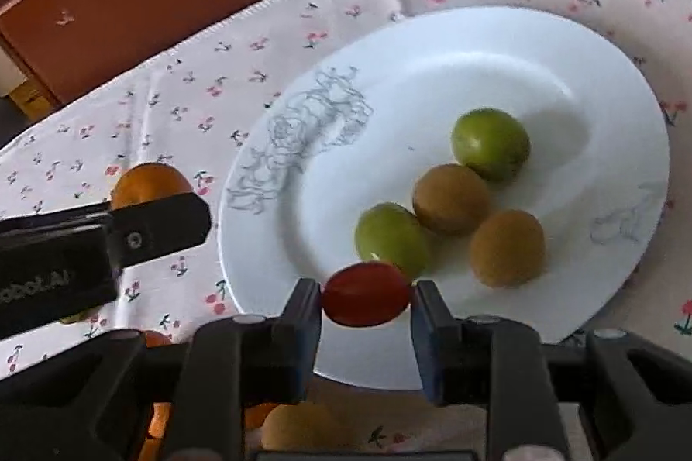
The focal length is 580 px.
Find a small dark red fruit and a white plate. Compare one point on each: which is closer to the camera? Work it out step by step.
Small dark red fruit: pixel (363, 293), depth ≈ 13.8 cm
White plate: pixel (351, 135), depth ≈ 29.6 cm
Compare the depths: 13.8 < 29.6
Closer: small dark red fruit
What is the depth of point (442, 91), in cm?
29.3
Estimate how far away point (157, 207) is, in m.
0.161
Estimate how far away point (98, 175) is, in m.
0.371
